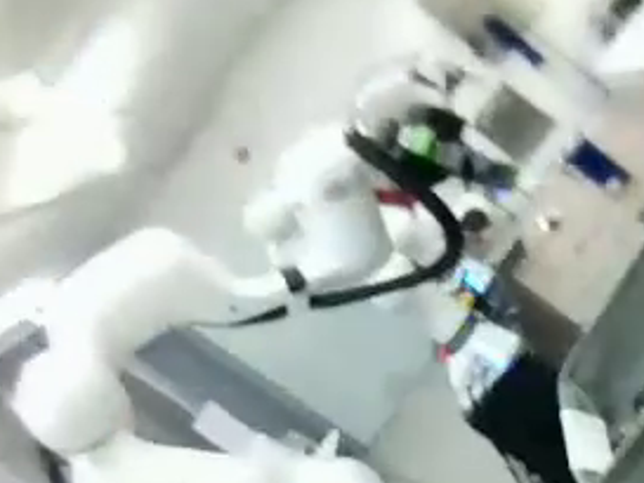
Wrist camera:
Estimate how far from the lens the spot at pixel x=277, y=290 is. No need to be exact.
96 centimetres.
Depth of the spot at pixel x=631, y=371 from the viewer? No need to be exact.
98 centimetres.
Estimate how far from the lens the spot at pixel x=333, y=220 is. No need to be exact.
95 centimetres.
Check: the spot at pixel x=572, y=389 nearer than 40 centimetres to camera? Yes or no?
No.
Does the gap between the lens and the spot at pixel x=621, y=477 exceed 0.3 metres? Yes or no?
Yes.
